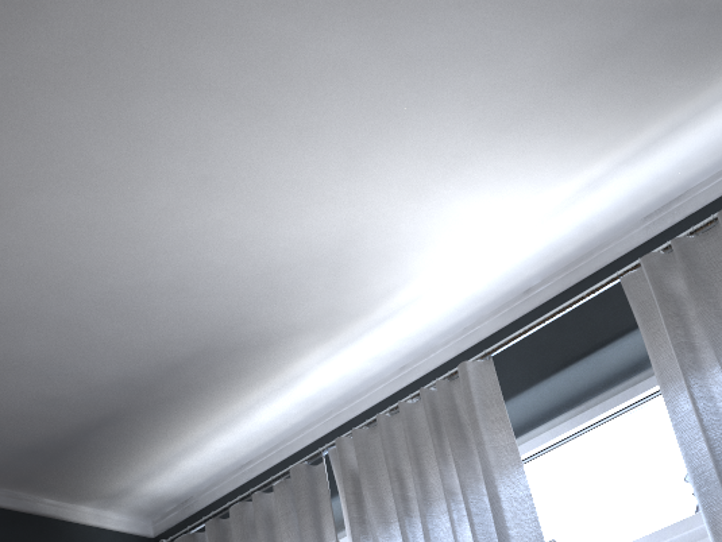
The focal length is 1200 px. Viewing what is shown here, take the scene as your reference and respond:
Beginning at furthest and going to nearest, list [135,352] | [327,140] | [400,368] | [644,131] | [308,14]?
[400,368]
[135,352]
[644,131]
[327,140]
[308,14]

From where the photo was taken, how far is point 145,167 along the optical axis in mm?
2834

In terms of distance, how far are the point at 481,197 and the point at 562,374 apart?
63cm

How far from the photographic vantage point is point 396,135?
2.90 meters

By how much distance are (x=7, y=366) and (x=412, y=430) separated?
121cm

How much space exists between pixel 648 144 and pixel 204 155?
113 cm

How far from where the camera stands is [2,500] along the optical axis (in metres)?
4.12

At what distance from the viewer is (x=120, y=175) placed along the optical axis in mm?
2843

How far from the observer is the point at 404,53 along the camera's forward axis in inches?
105

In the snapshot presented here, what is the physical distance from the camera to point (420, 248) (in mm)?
3320

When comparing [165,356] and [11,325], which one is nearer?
[11,325]

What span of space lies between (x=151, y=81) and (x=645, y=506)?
5.95 ft

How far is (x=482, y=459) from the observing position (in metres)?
3.26

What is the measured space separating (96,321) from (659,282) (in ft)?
5.00

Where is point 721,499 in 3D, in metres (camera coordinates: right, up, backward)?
(0.82, -0.52, -2.80)

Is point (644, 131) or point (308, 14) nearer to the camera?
point (308, 14)

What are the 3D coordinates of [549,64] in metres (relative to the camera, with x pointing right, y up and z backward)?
(0.43, 0.47, -2.78)

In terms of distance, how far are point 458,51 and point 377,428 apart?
4.49 ft

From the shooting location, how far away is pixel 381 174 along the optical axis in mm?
3015

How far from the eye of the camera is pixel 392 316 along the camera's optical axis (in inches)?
141

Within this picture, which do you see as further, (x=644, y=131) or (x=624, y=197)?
(x=624, y=197)

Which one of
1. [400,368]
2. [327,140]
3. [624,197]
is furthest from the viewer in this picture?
[400,368]

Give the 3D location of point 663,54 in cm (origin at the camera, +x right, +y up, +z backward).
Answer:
(69, 50, -283)
